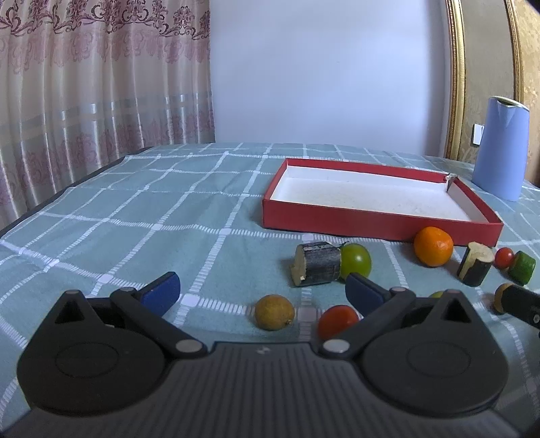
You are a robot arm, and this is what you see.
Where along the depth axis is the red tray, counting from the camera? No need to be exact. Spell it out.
twenty-five centimetres

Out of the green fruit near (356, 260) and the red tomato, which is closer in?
the red tomato

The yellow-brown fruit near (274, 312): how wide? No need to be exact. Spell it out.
three centimetres

